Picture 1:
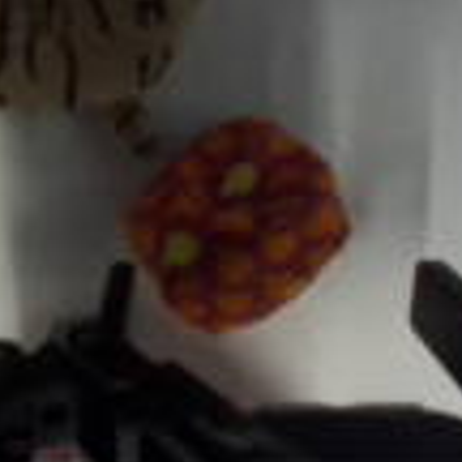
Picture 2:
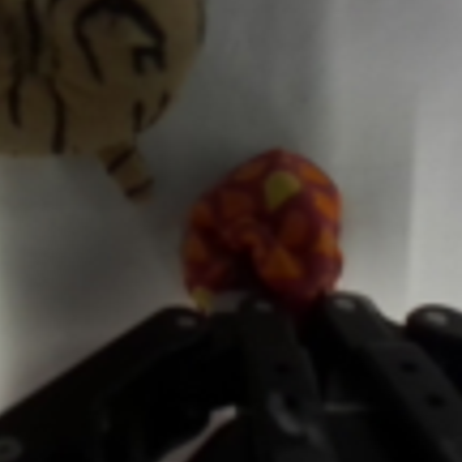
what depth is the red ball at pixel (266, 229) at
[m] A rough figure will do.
0.14
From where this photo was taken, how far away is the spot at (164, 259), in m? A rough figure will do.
0.18
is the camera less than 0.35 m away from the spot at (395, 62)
Yes
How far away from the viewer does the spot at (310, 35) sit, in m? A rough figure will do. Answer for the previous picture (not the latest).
0.19
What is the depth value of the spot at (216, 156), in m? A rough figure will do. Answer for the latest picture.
0.18
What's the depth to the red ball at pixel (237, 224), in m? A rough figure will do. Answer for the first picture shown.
0.15
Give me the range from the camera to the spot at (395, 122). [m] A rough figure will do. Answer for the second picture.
0.19
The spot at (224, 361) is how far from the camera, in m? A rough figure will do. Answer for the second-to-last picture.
0.21
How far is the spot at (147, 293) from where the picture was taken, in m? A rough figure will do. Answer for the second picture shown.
0.18
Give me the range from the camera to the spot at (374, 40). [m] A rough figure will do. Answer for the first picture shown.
0.19
